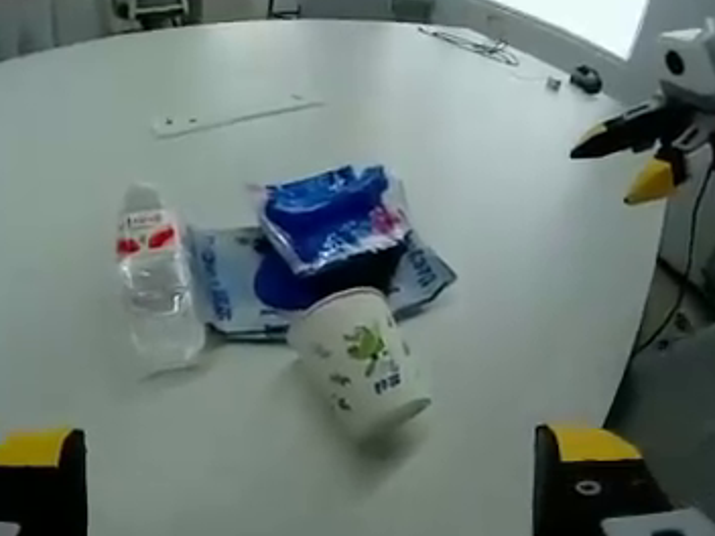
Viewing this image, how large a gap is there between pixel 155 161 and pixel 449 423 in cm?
40.9

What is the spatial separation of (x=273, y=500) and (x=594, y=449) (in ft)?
0.623

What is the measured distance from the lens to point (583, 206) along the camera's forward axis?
2.006 ft

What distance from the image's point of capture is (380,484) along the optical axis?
244 millimetres

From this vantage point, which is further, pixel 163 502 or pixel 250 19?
pixel 250 19

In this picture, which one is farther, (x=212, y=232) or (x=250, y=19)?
(x=250, y=19)

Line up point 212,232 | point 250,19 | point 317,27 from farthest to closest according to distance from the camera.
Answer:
point 250,19, point 317,27, point 212,232

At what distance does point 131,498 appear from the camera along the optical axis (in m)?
0.196

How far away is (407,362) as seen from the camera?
0.254m

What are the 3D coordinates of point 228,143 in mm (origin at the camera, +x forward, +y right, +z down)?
(504, -160, -157)

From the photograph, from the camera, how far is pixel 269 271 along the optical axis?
342mm

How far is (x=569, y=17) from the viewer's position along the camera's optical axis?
1.948m

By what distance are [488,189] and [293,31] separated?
810 millimetres

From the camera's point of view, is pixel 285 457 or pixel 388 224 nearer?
pixel 285 457

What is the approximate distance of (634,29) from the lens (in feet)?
5.634

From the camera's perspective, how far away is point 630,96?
1888mm

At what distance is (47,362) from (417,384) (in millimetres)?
251

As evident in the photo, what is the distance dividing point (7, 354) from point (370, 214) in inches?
12.87

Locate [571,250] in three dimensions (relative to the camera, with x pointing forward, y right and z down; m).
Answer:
(0.499, 0.275, -0.019)

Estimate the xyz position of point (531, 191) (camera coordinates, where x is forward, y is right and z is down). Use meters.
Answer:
(0.594, 0.260, -0.109)

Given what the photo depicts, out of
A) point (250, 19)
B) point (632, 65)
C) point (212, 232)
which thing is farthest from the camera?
point (250, 19)

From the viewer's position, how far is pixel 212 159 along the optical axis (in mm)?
469

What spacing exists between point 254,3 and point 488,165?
3617 millimetres
